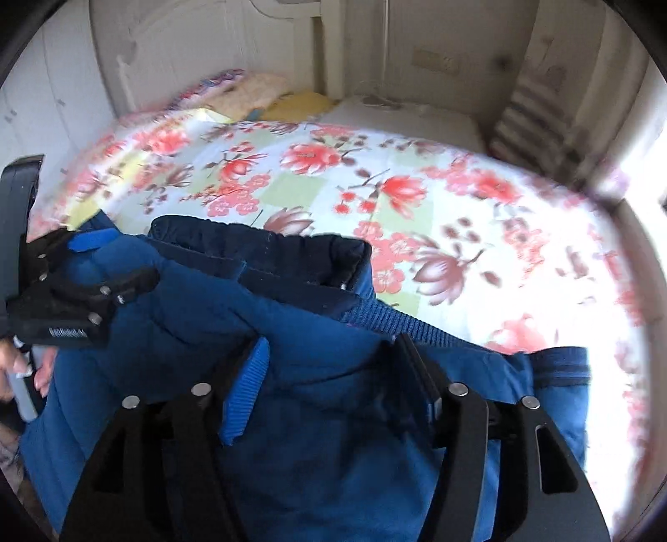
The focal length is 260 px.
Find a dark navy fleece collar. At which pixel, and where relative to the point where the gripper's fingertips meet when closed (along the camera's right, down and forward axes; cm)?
(259, 246), offset (-5.9, -5.8, 6.1)

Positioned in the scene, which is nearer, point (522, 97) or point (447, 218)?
point (447, 218)

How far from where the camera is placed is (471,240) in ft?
0.730

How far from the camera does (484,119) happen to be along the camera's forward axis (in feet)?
2.432

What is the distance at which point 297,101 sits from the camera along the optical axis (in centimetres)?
80.2

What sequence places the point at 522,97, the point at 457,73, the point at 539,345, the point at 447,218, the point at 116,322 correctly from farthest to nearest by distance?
the point at 457,73
the point at 522,97
the point at 447,218
the point at 539,345
the point at 116,322

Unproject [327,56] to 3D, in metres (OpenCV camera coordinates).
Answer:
(-0.030, -0.815, 0.710)

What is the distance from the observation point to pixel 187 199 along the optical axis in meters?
0.285

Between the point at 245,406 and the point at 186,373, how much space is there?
46 millimetres

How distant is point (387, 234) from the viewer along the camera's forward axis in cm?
22.7

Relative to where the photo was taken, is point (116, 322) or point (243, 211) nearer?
point (116, 322)

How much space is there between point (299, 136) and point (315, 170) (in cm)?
10.5

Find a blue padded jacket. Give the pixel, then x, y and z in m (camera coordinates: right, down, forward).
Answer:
[325,450], at (-0.004, 0.073, 0.089)

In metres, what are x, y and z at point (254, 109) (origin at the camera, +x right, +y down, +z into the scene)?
(-0.269, -0.553, 0.705)

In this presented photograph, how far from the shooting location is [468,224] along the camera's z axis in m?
0.235

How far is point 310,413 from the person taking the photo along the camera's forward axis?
0.100 m

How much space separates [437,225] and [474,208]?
0.061m

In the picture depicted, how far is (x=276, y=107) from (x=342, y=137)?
0.633 m

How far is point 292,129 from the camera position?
1.213 feet
